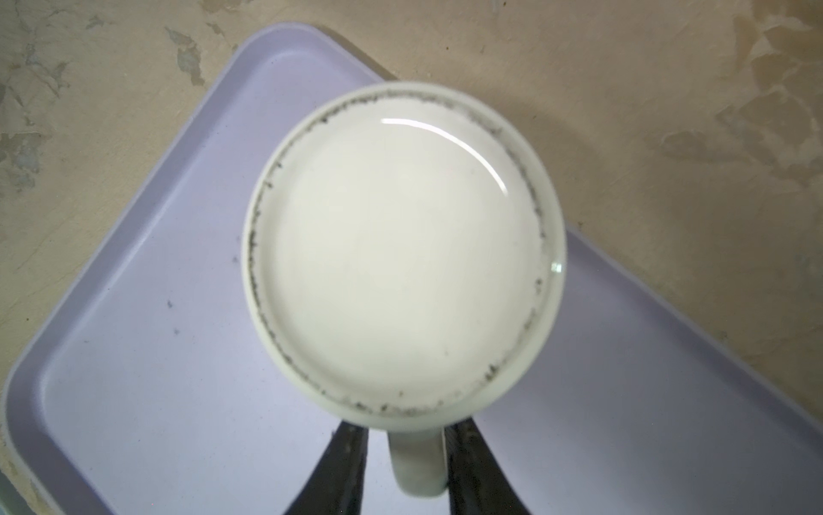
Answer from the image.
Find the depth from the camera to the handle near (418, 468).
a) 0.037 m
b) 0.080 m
b)
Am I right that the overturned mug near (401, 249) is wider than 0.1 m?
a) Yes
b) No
b)
